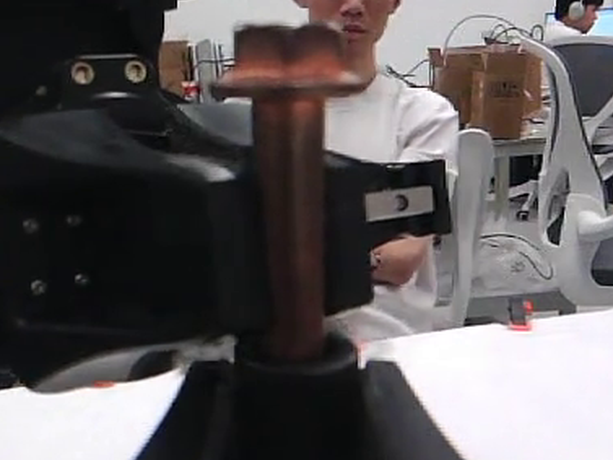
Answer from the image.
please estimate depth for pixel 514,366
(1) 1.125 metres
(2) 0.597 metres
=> 2
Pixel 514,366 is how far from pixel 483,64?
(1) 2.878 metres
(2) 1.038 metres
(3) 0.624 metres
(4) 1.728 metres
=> 4
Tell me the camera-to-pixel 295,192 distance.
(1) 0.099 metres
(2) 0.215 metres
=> 1
